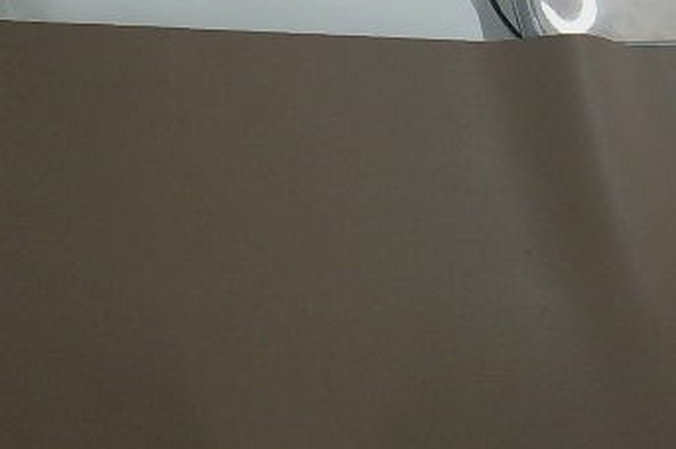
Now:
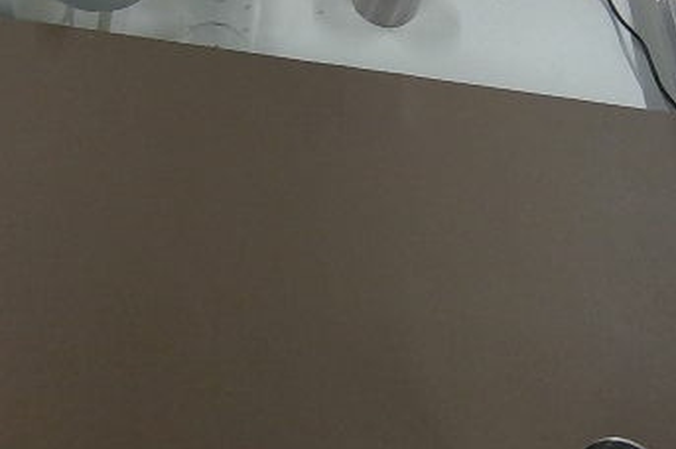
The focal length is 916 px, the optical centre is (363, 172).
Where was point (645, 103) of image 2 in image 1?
[478, 29]
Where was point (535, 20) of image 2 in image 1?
out of view
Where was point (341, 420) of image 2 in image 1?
out of view
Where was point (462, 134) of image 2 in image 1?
[242, 93]
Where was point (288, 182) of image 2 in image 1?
[29, 171]
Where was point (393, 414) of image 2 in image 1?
[161, 435]
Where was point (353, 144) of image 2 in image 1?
[110, 118]
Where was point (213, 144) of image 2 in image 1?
out of view
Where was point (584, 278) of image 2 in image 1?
[389, 246]
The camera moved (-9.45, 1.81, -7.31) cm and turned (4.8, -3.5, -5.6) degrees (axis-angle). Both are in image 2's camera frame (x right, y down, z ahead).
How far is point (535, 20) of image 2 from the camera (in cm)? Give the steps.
Match in image 1: out of view, so can't triangulate
Depth by eye ~ 77.6 cm
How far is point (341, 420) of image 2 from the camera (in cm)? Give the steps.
Match in image 1: out of view, so can't triangulate
Depth by eye ~ 47.4 cm
